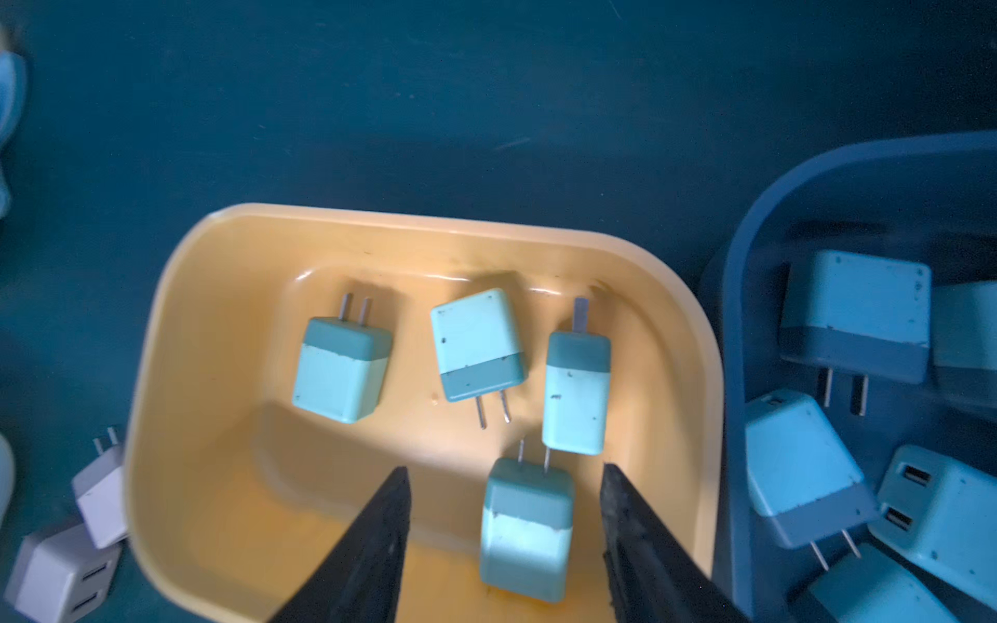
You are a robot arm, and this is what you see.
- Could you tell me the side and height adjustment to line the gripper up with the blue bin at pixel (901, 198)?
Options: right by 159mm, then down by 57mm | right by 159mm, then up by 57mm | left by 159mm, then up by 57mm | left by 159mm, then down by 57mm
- right by 159mm, then up by 57mm
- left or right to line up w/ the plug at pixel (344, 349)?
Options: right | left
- left
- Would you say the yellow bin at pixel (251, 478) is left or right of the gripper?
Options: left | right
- left
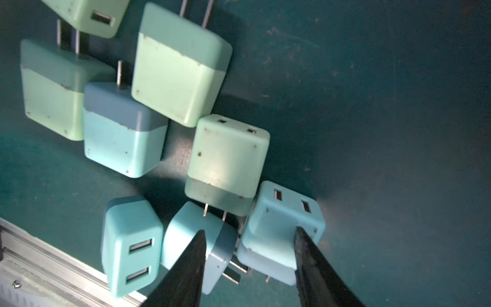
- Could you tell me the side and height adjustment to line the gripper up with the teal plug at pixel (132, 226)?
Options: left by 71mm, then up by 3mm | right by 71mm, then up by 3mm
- left by 71mm, then up by 3mm
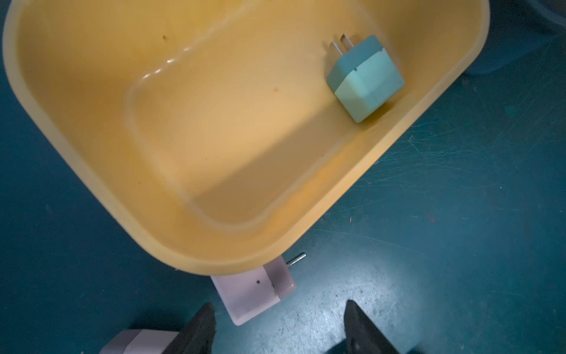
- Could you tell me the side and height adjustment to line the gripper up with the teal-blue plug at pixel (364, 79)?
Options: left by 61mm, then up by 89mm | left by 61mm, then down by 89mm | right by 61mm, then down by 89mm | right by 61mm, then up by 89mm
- right by 61mm, then up by 89mm
